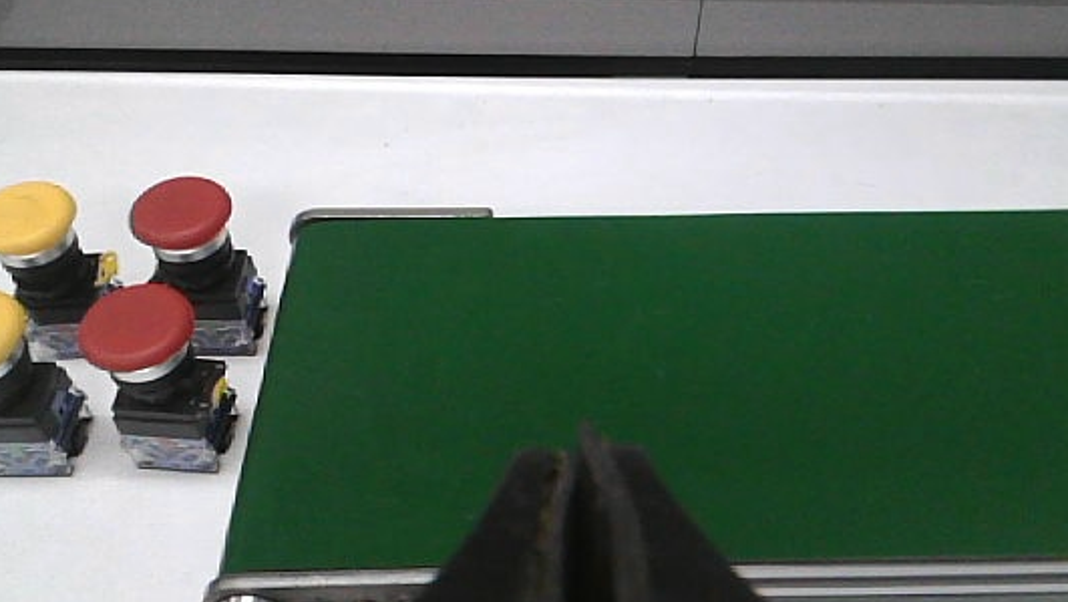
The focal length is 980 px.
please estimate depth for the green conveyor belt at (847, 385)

33.8 cm from the camera.

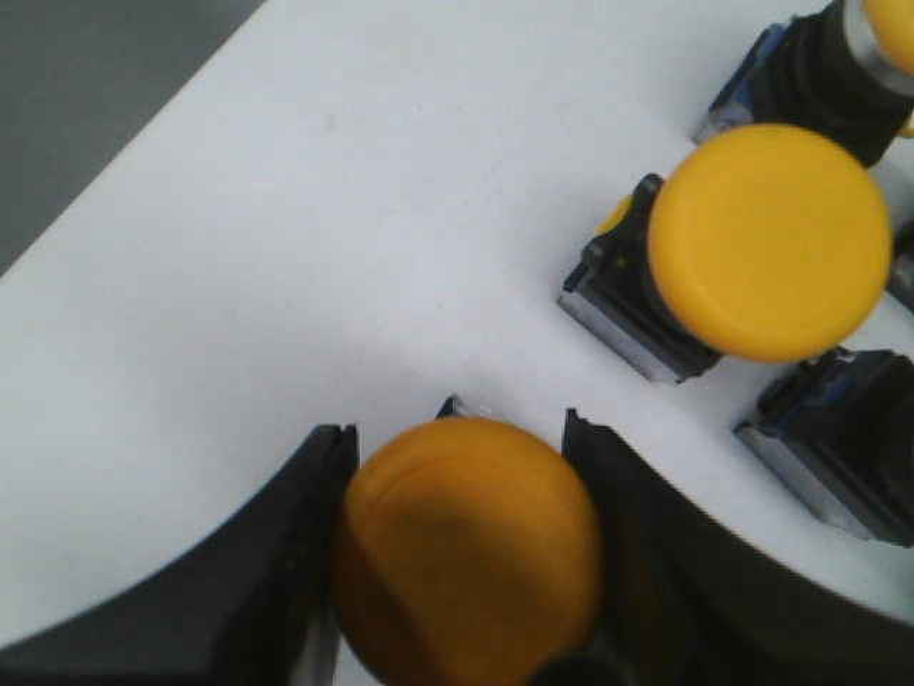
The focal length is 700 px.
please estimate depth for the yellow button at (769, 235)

11.1 cm from the camera.

